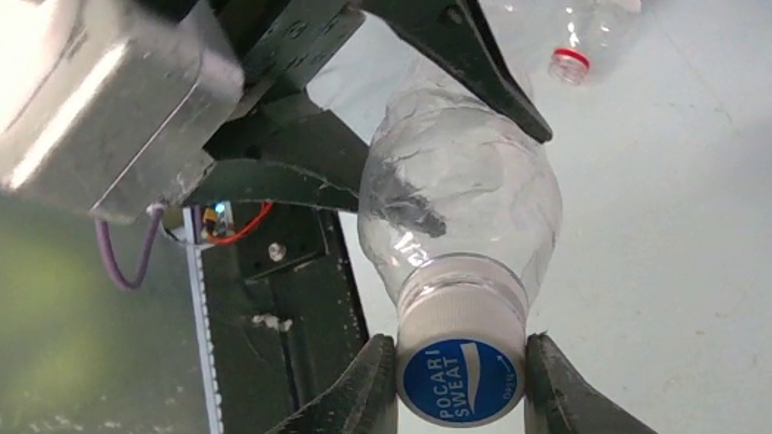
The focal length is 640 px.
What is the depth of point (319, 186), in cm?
20.8
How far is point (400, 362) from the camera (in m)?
0.13
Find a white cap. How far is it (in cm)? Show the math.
Pixel: (462, 297)
Edge pixels: (458, 426), (465, 256)
Size in pixels = sqrt((465 - 458)^2 + (426 - 256)^2) = 170 px
True size: about 3.9 cm
Distance = focal length * true size / size in pixels = 640 * 3.9 / 170 = 14.7 cm
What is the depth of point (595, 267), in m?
0.46
